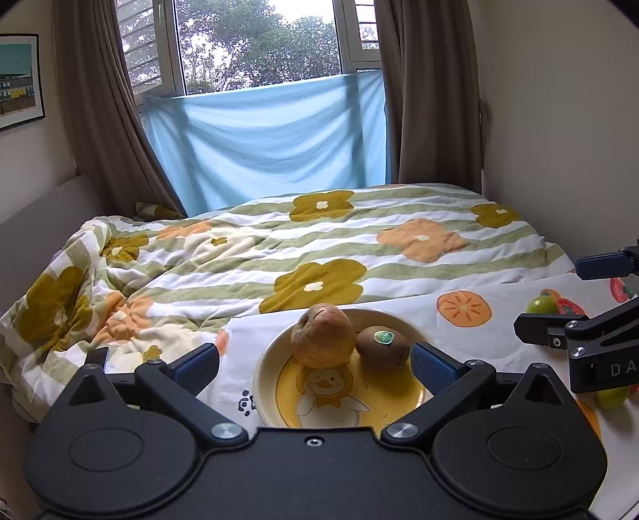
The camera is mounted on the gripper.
Say how much deeper the spot at pixel (354, 141) sits than the spot at pixel (367, 197). Answer in centimeters.
The spot at pixel (354, 141) sits 29 centimetres further back.

Say how much deeper the spot at pixel (335, 202) sits than the spot at pixel (265, 402). Answer in centimeters.
The spot at pixel (335, 202) sits 93 centimetres further back.

Say how much deeper the spot at pixel (386, 164) sits than the spot at pixel (562, 203). Answer in centimeters.
The spot at pixel (386, 164) sits 68 centimetres further back.

What is the distance between the camera and the spot at pixel (81, 134)? Answer in centimeters.
Roughly 110 centimetres from the viewpoint.

How far do you reckon the spot at pixel (386, 164) is from the spot at pixel (367, 197)? Answer in centimeters.
Roughly 46 centimetres.

Say how far the spot at pixel (562, 203) is from the spot at pixel (335, 202). Answer in centimeters.
Close to 96 centimetres.

